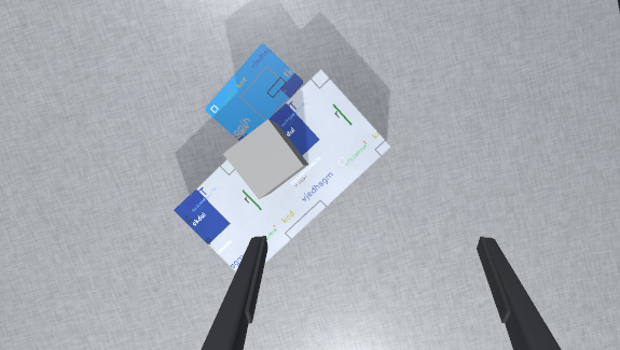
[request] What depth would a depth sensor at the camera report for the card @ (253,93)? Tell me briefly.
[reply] Around 39.6cm.
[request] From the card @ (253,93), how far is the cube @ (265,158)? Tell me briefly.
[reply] Somewhere around 11.1cm.
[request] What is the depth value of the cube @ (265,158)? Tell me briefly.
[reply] 31.0cm from the camera.
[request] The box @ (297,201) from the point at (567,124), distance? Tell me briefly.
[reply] Best guess: 27.8cm.
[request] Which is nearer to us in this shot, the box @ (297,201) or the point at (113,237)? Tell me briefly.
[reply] The box @ (297,201) is in front.
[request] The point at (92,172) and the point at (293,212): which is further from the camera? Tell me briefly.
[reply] The point at (92,172), it's more distant.
